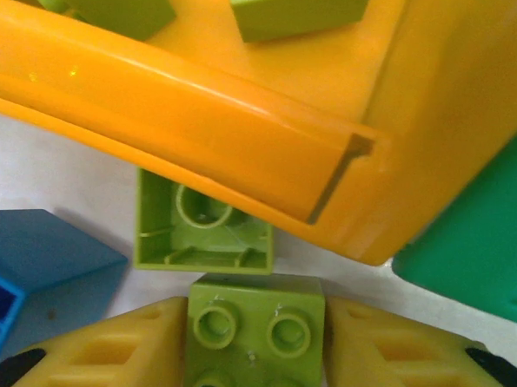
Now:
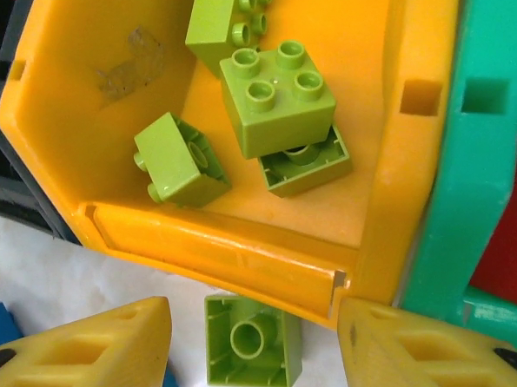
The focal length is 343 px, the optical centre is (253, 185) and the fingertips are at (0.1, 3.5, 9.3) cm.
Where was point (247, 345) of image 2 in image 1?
[203, 214]
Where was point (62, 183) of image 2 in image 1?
out of view
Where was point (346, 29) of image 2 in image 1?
out of view
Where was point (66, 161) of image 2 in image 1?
out of view
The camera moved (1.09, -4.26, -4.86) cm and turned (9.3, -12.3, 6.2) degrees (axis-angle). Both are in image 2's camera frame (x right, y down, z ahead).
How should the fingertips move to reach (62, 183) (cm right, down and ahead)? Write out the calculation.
In image 1: out of view, so can't triangulate
Depth by eye: about 11.9 cm
Right of the camera = (x - centre x) * depth / focal length = (62 - 253) * 11.9 / 343 = -6.6 cm
Down from the camera = (y - centre y) * depth / focal length = (183 - 185) * 11.9 / 343 = -0.1 cm
From the fingertips = (right, down, depth) - fingertips = (-6.6, -0.1, 11.9) - (0.1, 3.5, 9.3) = (-6.7, -3.6, 2.6) cm
Is that point where the fingertips would close? no
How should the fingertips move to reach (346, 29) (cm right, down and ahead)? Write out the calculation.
In image 1: out of view, so can't triangulate
Depth by eye: about 15.0 cm
Right of the camera = (x - centre x) * depth / focal length = (346 - 253) * 15.0 / 343 = 4.1 cm
Down from the camera = (y - centre y) * depth / focal length = (29 - 185) * 15.0 / 343 = -6.8 cm
From the fingertips = (right, down, depth) - fingertips = (4.1, -6.8, 15.0) - (0.1, 3.5, 9.3) = (4.0, -10.3, 5.7) cm
Is that point where the fingertips would close? no
